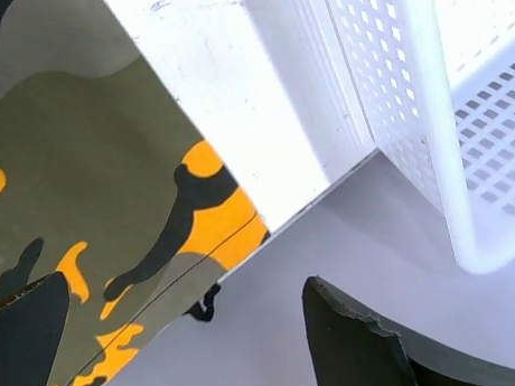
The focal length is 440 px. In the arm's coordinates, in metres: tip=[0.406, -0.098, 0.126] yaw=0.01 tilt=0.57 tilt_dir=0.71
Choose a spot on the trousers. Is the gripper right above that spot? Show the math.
Trousers: pixel (10, 122)
Where the gripper would land: (98, 165)
Error right in the picture ~ -0.039 m
Error up in the picture ~ 0.028 m
Picture right, in the arm's axes = (cos(yaw), sin(yaw)) = (cos(0.01), sin(0.01)) = (1.000, 0.010)
Picture up, in the arm's axes = (-sin(yaw), cos(yaw)) = (-0.010, 1.000)
Move = error right * picture right + error up * picture up = -0.039 * (1.000, 0.010) + 0.028 * (-0.010, 1.000) = (-0.039, 0.028) m
Target = tip + move = (0.406, -0.098) + (-0.039, 0.028) = (0.367, -0.070) m
Distance to move = sqrt((-0.039)**2 + 0.028**2) = 0.048 m
Lined up (within 0.02 m)? 0.048 >= 0.02, so no
